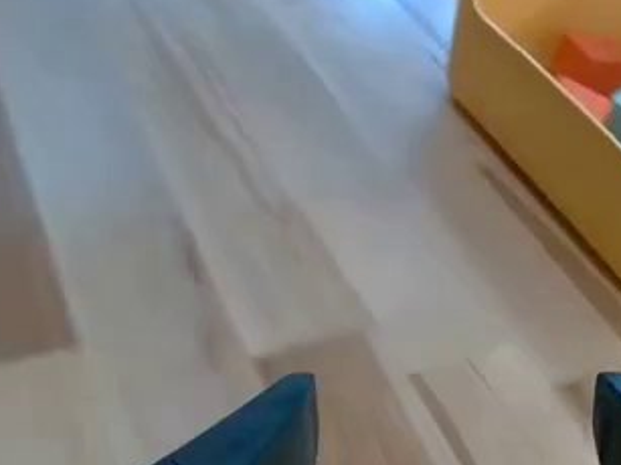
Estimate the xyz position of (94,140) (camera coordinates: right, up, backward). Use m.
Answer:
(-0.079, 0.034, -0.262)

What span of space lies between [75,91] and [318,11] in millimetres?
154

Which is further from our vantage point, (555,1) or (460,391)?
(555,1)

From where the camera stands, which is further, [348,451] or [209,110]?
[209,110]

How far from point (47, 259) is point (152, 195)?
0.045 meters

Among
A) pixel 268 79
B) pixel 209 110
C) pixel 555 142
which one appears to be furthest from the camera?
pixel 268 79

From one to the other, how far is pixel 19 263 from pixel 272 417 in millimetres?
151

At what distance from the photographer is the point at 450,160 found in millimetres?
300

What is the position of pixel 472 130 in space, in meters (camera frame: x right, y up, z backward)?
(0.080, 0.050, -0.322)

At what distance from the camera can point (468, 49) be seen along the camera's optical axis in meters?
0.310

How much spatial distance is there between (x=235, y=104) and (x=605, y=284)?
17.5cm

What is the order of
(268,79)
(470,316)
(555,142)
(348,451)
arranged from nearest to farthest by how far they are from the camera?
(348,451) → (470,316) → (555,142) → (268,79)

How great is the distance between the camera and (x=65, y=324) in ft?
0.655

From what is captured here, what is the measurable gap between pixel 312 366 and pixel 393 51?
0.219 m

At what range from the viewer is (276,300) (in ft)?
0.725

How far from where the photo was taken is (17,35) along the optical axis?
11.89 inches

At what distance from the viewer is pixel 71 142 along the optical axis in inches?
10.19

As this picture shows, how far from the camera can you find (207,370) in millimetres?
196

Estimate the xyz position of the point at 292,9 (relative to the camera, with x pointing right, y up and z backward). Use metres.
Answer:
(-0.008, 0.121, -0.375)

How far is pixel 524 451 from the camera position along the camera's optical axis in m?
0.193

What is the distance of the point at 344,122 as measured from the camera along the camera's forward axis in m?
0.305

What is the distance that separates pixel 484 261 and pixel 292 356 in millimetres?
92
